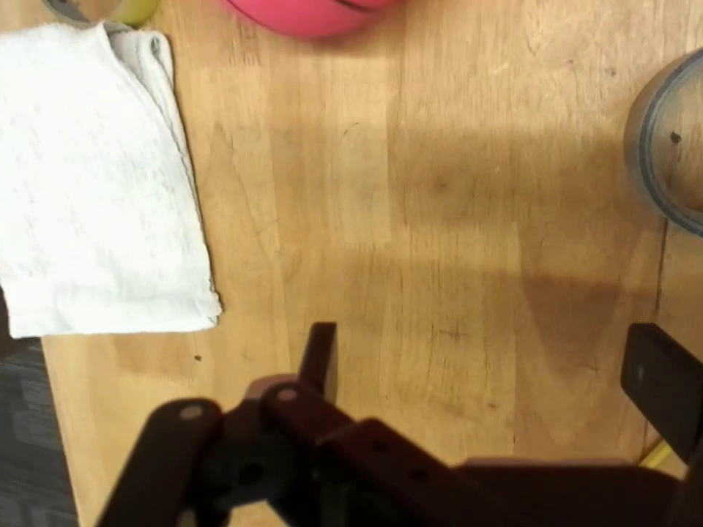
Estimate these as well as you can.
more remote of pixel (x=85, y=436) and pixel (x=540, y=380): pixel (x=85, y=436)
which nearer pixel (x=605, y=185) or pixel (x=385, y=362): pixel (x=605, y=185)
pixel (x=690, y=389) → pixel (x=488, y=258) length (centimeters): 19
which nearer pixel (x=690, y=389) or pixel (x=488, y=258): pixel (x=690, y=389)
